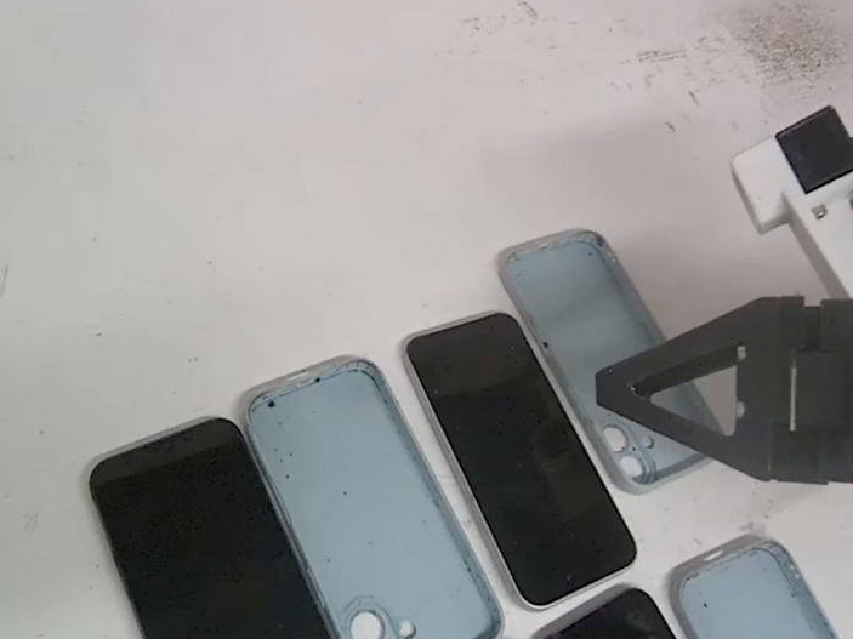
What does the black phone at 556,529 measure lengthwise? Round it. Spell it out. Fourteen centimetres
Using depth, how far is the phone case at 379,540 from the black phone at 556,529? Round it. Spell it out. Nine centimetres
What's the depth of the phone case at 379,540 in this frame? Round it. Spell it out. Thirty-nine centimetres
